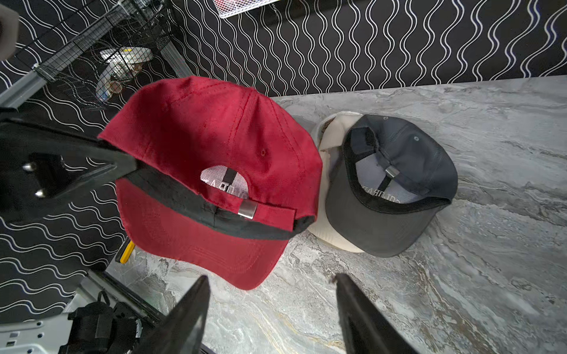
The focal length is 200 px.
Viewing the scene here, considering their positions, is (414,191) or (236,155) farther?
(414,191)

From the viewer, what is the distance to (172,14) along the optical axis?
67.2cm

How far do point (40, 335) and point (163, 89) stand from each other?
0.435 metres

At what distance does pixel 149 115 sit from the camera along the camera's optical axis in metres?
0.181

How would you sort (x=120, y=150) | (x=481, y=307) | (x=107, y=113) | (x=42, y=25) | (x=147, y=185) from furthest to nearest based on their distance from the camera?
1. (x=107, y=113)
2. (x=42, y=25)
3. (x=481, y=307)
4. (x=147, y=185)
5. (x=120, y=150)

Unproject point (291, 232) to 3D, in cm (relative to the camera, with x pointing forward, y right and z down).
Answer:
(20.9, 1.7, 5.9)

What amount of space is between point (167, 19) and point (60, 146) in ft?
2.291

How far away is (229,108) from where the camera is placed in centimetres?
22.0

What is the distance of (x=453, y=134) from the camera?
0.453 m

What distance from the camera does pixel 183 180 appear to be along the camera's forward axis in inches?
8.21

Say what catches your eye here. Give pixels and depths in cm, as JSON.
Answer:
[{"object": "red strap", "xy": [273, 215], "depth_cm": 21.5}, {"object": "grey cap", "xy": [399, 171], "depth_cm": 38.7}, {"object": "cream cap", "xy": [332, 131], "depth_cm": 41.6}]

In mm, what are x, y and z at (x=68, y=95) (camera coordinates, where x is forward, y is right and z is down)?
(542, -565, -200)

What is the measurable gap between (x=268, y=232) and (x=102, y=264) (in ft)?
2.389

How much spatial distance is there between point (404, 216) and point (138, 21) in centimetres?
91.4

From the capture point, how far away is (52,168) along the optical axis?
16.3 centimetres

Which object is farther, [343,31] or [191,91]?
[343,31]

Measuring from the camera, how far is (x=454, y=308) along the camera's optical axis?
12.11 inches

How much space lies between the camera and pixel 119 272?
1.881ft
